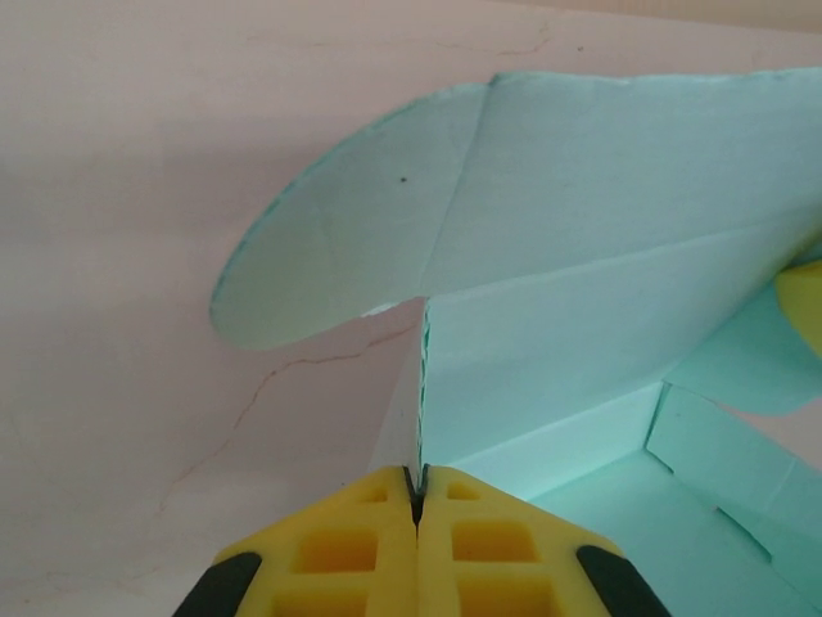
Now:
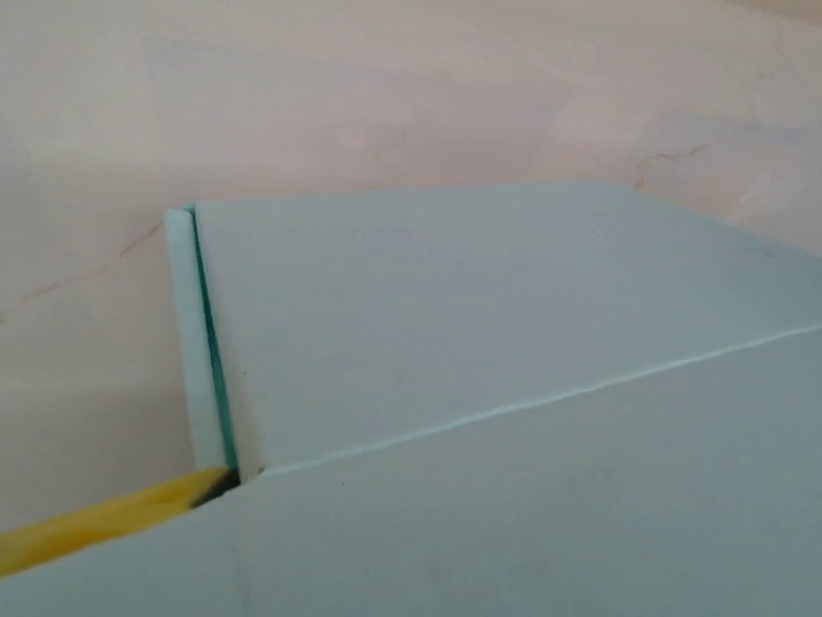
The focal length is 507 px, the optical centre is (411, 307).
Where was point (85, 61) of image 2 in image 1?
[161, 229]
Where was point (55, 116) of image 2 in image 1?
[151, 295]
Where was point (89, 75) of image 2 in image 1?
[167, 243]
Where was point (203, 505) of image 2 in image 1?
on the gripper
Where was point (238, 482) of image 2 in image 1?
on the gripper
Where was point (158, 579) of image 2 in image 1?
on the gripper
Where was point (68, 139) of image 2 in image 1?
[167, 317]
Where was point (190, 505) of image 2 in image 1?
on the gripper
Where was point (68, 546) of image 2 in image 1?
on the gripper
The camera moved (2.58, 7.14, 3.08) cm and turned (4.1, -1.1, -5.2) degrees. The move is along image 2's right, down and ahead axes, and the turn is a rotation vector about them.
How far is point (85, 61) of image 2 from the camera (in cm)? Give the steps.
In image 1: (161, 229)
Lens distortion: small
With the camera's turn undone = (161, 229) rotated by (-4.1, 1.1, 5.2) degrees = (182, 245)
Shift in y = 245 - 61 = 184 px
Pixels from centre = 245 - 307 = -62 px
Depth = (focal length × move down - pixels from centre × move ahead) / shift = (507 × 7.14 - (-62) × 3.08) / 184 = (3619.98 - (-190.96)) / 184 = 3810.94 / 184 = 20.7 cm
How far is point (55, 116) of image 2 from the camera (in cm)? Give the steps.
In image 1: (151, 295)
Lens distortion: small
With the camera's turn undone = (151, 295) rotated by (-4.1, 1.1, 5.2) degrees = (164, 308)
Shift in y = 308 - 116 = 192 px
Pixels from centre = 308 - 307 = 1 px
Depth = (focal length × move down - pixels from centre × move ahead) / shift = (507 × 7.14 - 1 × 3.08) / 192 = (3619.98 - 3.08) / 192 = 3616.9 / 192 = 18.8 cm
